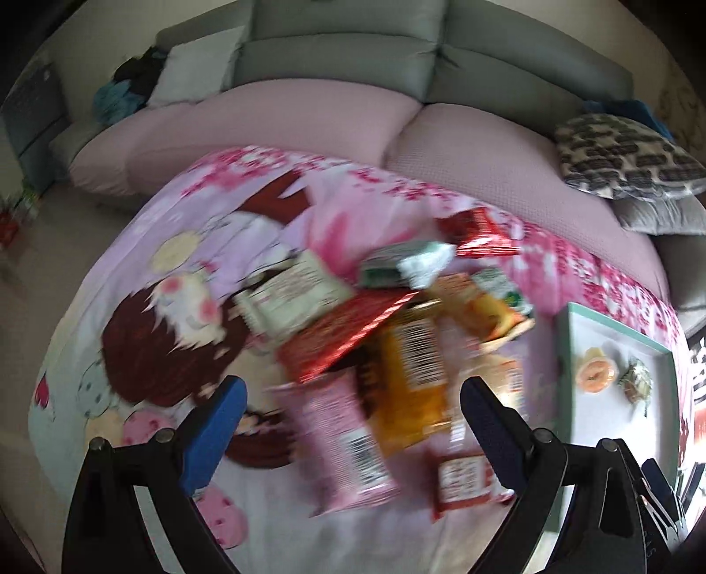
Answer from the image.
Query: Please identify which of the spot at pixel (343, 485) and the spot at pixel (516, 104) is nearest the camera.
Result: the spot at pixel (343, 485)
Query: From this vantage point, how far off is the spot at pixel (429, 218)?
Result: 303mm
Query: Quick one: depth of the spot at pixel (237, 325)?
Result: 226mm
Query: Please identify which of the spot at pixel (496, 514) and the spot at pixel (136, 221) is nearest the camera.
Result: the spot at pixel (496, 514)
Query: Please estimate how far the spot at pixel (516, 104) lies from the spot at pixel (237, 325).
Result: 940mm
